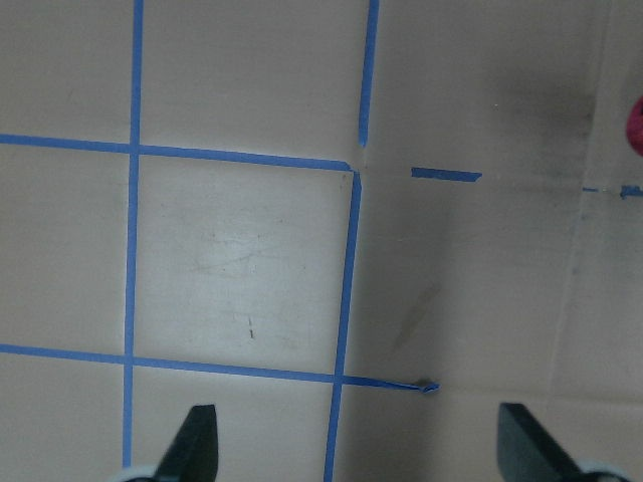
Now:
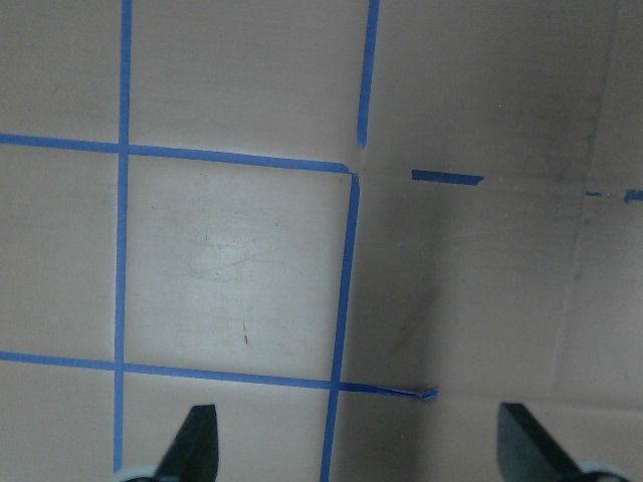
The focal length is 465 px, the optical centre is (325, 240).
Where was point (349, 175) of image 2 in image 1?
[351, 173]
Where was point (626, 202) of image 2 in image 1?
[622, 197]
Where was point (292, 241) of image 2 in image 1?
[296, 237]
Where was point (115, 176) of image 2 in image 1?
[126, 175]
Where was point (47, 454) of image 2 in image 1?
[58, 447]
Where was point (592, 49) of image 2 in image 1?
[585, 49]
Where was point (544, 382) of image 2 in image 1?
[544, 375]
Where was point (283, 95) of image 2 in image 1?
[287, 97]
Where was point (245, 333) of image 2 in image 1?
[251, 328]
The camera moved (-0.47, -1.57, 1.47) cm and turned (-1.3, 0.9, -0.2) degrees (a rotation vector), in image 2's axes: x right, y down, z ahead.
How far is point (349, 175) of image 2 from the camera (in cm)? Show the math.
In image 1: (351, 173)
Lens distortion: small
Corrected for the turn = (351, 173) rotated by (1.3, -0.9, 0.2) degrees = (344, 162)
Disparity in y = 162 − 175 = -13 px
Pixels from centre = 162 − 240 = -78 px
Depth = (focal length × move down − pixels from centre × move ahead) / disparity = (465 × (-1.57) − (-78) × 1.47) / (-13) = (-730.05 − (-114.66)) / (-13) = -615.39 / (-13) = 47.3 cm
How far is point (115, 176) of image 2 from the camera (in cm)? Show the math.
In image 1: (126, 175)
Lens distortion: small
Corrected for the turn = (126, 175) rotated by (1.3, -0.9, 0.2) degrees = (117, 163)
Disparity in y = 163 − 176 = -13 px
Pixels from centre = 163 − 240 = -77 px
Depth = (focal length × move down − pixels from centre × move ahead) / disparity = (465 × (-1.57) − (-77) × 1.47) / (-13) = (-730.05 − (-113.19)) / (-13) = -616.86 / (-13) = 47.5 cm
